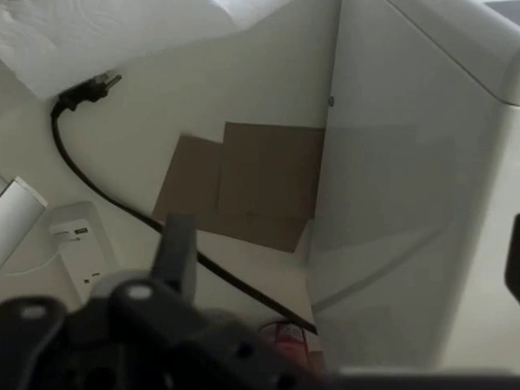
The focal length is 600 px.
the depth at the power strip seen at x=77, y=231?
Roughly 61.0 centimetres.

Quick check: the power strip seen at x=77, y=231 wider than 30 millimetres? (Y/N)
Y

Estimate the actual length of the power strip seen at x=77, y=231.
Probably 8.8 centimetres.

